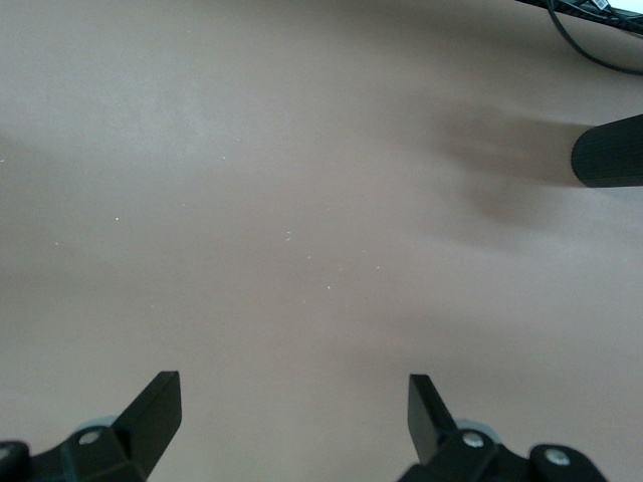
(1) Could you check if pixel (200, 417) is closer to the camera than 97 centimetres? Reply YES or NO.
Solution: YES
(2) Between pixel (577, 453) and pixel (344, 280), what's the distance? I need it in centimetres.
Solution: about 52.4 centimetres
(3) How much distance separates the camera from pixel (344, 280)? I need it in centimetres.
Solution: about 62.0 centimetres
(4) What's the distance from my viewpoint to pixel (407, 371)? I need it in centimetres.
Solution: about 64.0 centimetres
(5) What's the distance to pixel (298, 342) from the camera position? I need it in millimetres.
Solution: about 630 millimetres
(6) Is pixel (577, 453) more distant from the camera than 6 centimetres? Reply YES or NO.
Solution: YES
